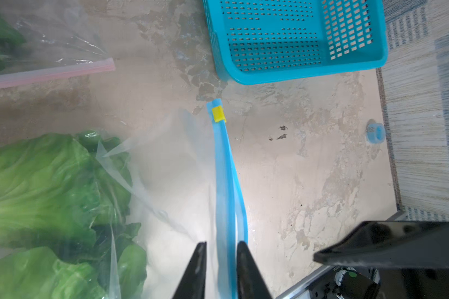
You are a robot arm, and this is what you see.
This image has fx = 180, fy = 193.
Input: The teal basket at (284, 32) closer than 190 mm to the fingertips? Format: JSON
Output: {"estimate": false}
